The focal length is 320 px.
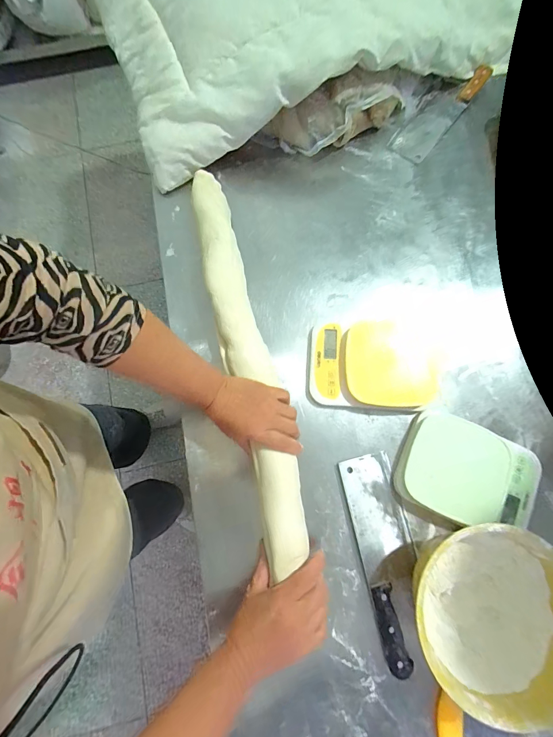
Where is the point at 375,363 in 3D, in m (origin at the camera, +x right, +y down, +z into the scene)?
(0.167, -0.008, 0.544)

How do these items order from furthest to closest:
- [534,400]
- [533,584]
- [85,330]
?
[534,400] → [533,584] → [85,330]

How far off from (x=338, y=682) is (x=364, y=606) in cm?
10.1

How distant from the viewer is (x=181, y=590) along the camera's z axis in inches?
45.04

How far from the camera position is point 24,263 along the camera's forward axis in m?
0.260

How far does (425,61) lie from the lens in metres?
0.593

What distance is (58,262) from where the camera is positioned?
0.291 meters

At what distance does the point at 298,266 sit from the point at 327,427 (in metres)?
0.293

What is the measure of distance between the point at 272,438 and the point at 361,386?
17.5cm

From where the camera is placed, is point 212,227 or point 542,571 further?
point 212,227

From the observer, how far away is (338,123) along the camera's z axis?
595 millimetres

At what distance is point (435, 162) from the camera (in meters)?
0.642

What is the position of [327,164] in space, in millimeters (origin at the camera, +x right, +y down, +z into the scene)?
(103, -414, 653)

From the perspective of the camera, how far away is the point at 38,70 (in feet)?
5.017

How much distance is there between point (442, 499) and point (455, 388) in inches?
7.19

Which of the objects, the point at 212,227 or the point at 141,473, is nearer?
the point at 212,227

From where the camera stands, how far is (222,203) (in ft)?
1.889

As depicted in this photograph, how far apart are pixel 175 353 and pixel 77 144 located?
5.766 ft

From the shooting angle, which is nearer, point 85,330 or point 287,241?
point 85,330

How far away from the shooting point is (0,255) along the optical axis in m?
0.248

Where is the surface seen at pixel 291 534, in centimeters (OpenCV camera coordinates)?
(2.1, 23.0, 44.7)

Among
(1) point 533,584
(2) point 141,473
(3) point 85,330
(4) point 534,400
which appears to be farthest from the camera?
(2) point 141,473

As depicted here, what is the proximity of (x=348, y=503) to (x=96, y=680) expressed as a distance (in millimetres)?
1230
